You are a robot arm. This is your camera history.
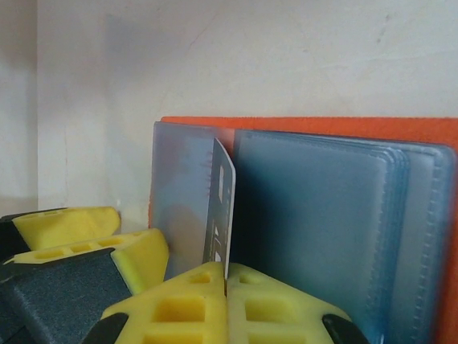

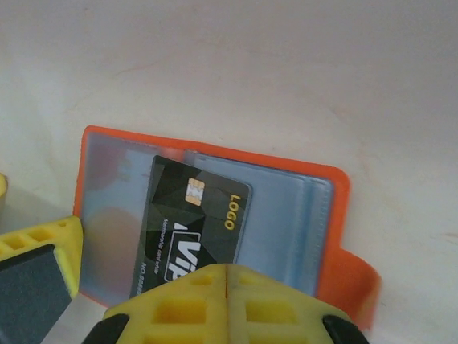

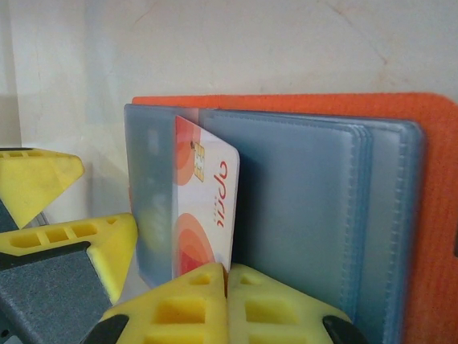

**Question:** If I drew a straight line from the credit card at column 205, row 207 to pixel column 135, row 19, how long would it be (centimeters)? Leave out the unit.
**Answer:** 10.9

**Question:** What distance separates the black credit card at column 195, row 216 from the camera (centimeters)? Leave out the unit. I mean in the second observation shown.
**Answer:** 14.7

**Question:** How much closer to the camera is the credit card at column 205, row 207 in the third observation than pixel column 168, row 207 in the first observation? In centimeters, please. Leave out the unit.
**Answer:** 5.9

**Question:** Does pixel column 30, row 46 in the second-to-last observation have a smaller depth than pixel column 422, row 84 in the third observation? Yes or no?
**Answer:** no

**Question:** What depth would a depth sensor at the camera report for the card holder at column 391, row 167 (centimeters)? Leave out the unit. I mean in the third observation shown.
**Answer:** 6.1

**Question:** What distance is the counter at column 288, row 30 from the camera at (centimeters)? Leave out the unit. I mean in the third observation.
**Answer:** 8.6

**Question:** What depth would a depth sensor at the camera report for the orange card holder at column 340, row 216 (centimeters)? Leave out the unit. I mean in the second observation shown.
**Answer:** 12.9

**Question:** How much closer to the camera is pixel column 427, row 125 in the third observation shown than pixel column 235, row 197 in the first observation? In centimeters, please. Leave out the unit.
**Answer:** 5.2

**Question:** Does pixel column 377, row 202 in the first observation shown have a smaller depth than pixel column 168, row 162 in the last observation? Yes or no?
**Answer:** yes

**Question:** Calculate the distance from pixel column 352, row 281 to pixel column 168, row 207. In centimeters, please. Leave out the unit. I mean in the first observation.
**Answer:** 10.4

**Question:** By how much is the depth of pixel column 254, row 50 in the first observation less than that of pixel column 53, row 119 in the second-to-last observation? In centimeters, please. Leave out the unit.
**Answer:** 7.4

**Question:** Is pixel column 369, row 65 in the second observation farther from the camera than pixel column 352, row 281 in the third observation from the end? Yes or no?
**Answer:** yes

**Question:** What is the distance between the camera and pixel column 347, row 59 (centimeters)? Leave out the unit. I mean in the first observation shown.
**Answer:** 8.8

